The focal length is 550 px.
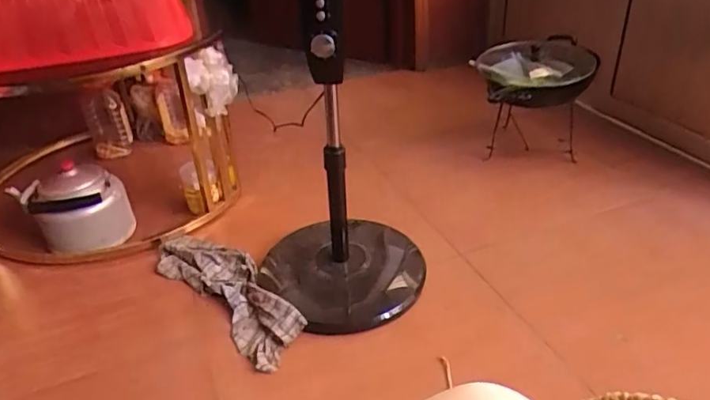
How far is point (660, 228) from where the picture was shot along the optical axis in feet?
4.359

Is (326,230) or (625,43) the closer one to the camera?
(326,230)

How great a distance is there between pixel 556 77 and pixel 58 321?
149.6 cm

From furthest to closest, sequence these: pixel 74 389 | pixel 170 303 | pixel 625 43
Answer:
pixel 625 43, pixel 170 303, pixel 74 389

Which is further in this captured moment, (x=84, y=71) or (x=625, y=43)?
(x=625, y=43)

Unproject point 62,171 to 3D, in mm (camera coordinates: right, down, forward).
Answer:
(-677, -65, 1274)

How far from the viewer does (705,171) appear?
150.5 cm

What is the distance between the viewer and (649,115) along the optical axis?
5.442 ft

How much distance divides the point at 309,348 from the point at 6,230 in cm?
85.4

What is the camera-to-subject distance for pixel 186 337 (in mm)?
1090

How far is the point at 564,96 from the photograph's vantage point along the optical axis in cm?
148.4

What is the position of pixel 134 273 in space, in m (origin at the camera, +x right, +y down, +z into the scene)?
(-0.499, 0.166, 1.245)

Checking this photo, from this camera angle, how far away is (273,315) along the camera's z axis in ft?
3.617

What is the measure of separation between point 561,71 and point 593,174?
16.39 inches

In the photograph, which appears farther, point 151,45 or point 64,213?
point 64,213

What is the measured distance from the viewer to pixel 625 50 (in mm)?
1730

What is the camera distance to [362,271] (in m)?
1.207

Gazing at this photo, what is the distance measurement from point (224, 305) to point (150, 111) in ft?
2.665

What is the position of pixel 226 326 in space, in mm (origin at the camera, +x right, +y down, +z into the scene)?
(-258, 255, 1104)

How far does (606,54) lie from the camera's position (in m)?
1.759

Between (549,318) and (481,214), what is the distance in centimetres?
29.0

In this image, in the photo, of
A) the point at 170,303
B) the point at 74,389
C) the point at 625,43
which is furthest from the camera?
the point at 625,43

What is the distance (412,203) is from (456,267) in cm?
23.2
